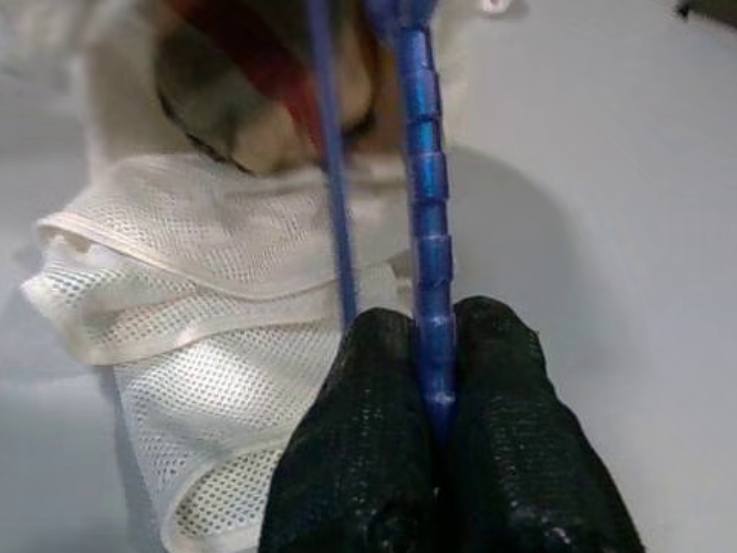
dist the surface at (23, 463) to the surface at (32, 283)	61 millimeters.
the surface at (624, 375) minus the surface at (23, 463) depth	70 millimeters.
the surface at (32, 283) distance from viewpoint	215 millimeters.
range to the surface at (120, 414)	221 millimeters.
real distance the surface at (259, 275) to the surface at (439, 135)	157 millimeters.
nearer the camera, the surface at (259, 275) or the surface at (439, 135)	The surface at (439, 135).
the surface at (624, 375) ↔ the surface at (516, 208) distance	120 millimeters.
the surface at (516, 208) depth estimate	357 millimeters.
